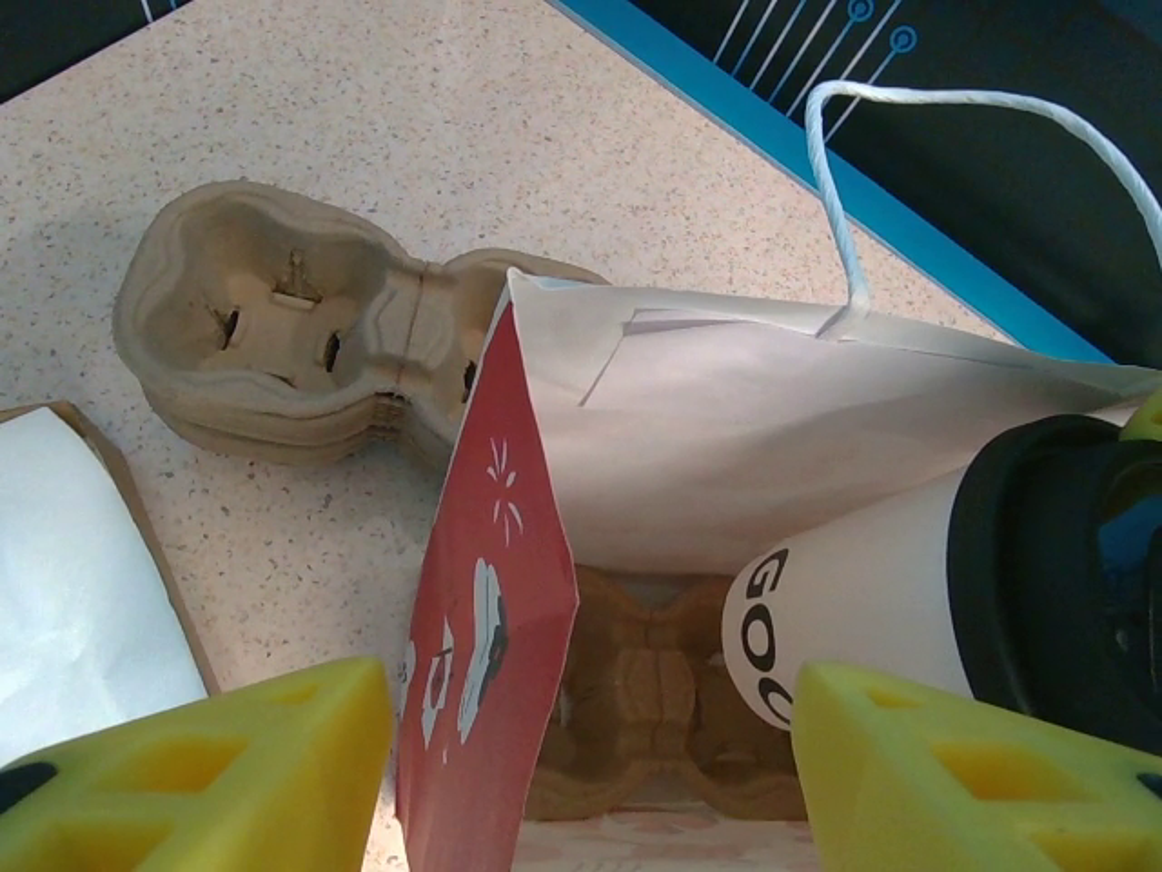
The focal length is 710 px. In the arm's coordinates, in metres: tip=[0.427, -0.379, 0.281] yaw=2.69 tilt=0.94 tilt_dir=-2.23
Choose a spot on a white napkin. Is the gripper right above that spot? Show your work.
White napkin: at (95, 653)
Spot straight below the gripper: (431, 743)
Offset right in the image ~ -0.137 m
Offset up in the image ~ 0.028 m
Image right, in the arm's axes = (cos(yaw), sin(yaw)) = (cos(2.69), sin(2.69)) = (-0.900, 0.436)
Image up, in the arm's axes = (-sin(yaw), cos(yaw)) = (-0.436, -0.900)
Move = offset right * image right + offset up * image up = -0.137 * (-0.900, 0.436) + 0.028 * (-0.436, -0.900) = (0.111, -0.085) m
New position = tip + move = (0.427, -0.379) + (0.111, -0.085) = (0.538, -0.464) m
Distance to move = sqrt(0.111**2 + (-0.085)**2) = 0.140 m
Lined up (within 0.02 m)? 0.140 >= 0.02, so no
